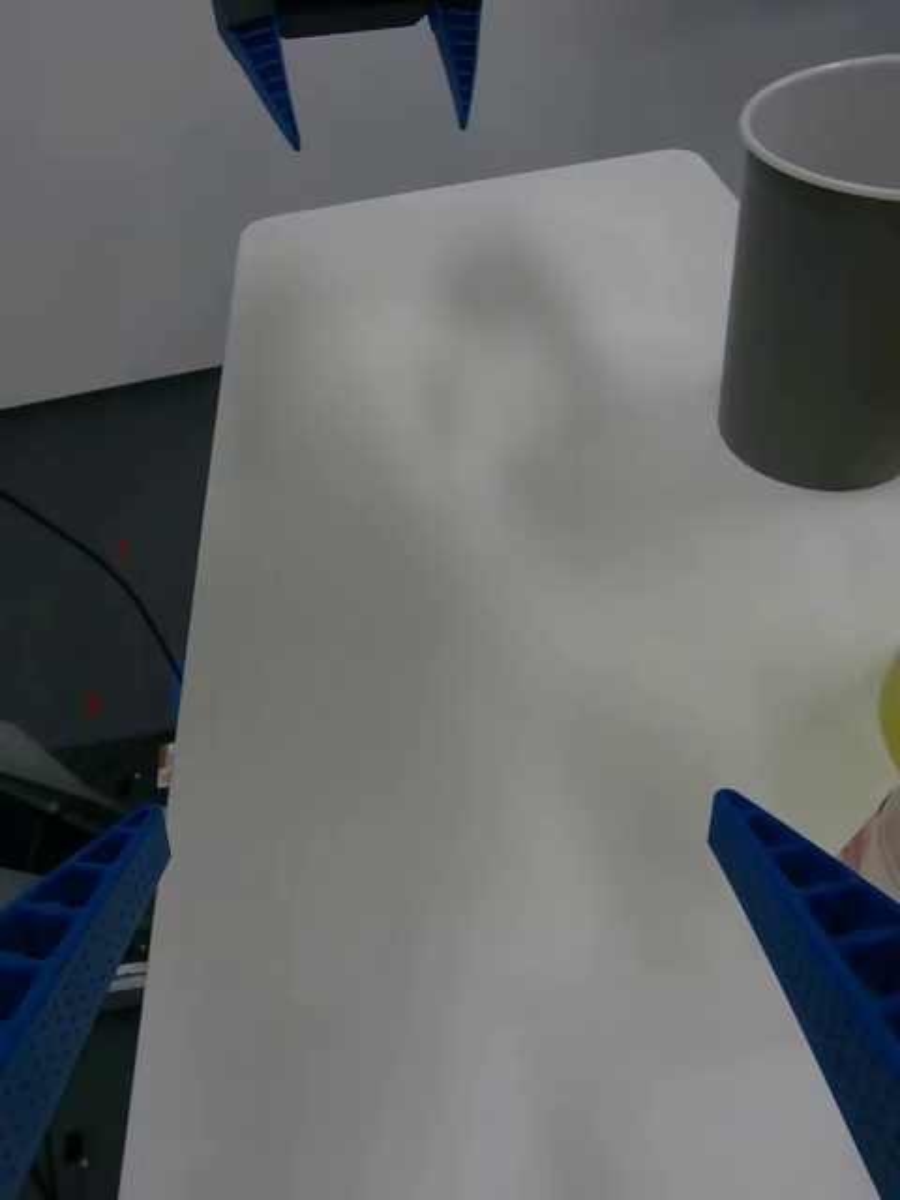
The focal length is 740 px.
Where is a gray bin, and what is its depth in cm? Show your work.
Location: (816, 319)
Edge pixels: (809, 70), (809, 488)
Size in pixels = 488 − 70 = 418 px
Physical size ≈ 28.0 cm
Distance from the camera = focal length × physical size ÷ size in pixels = 740 × 28.0 ÷ 418 = 49.6 cm
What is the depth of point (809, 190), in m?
0.406
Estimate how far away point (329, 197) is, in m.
1.792
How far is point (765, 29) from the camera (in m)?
1.605
